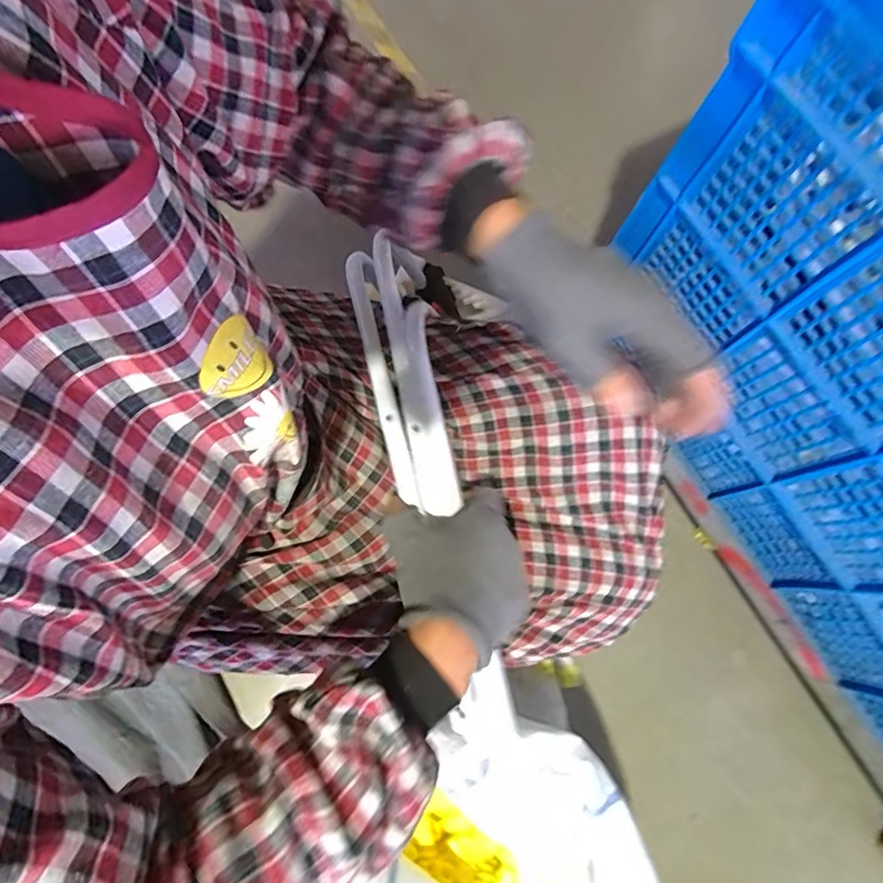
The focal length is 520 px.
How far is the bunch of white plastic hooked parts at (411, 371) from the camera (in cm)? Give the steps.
Edges: (380, 229), (427, 515)
Actual size: about 24.6 cm
Apparent size = sqrt((427 - 380)^2 + (515 - 229)^2) = 290 px
Depth = focal length * actual size / apparent size = 520 * 24.6 / 290 = 44.1 cm
